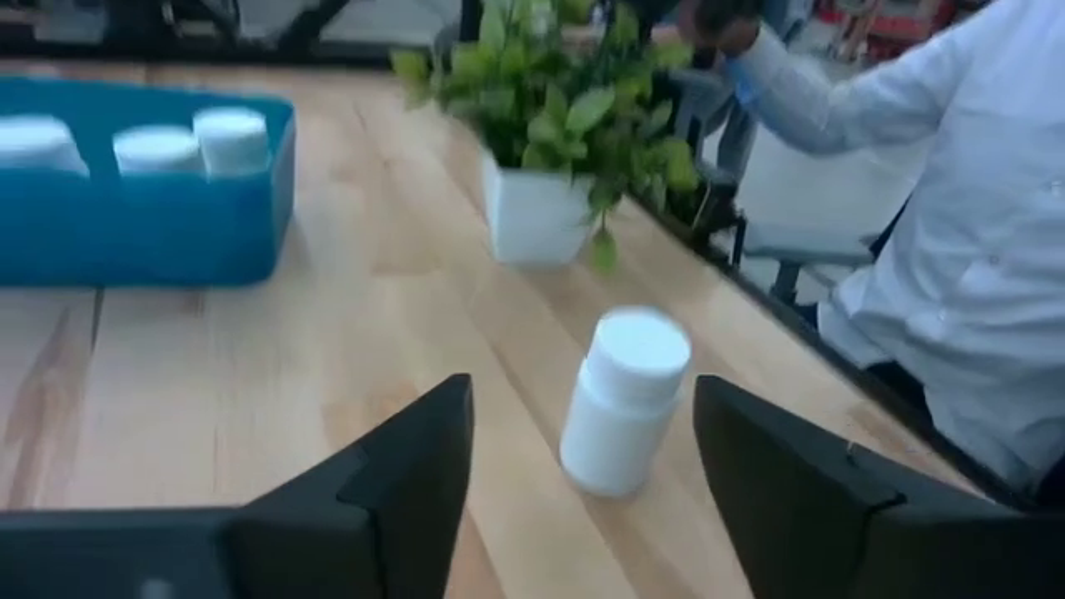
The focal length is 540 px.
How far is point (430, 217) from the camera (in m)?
0.383
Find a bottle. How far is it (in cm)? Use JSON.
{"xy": [624, 401], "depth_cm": 19.6}
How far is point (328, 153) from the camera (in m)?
0.437
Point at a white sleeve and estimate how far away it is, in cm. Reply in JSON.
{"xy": [866, 92], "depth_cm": 70.9}
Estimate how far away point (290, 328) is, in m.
0.274
